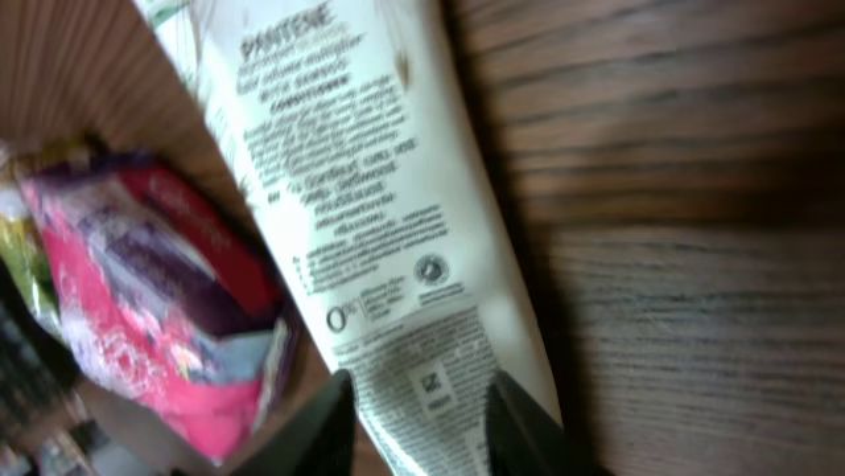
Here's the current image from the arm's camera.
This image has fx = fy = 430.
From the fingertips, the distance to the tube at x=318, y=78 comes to 7.2cm.
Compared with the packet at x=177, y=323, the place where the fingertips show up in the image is lower.
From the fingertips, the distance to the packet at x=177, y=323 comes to 11.1cm.
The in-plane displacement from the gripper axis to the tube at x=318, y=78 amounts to 2.1cm to the left and 6.4cm up.
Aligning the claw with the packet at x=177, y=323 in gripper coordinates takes 9.1cm to the left and 2.5cm down.
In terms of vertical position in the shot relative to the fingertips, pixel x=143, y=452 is further down.
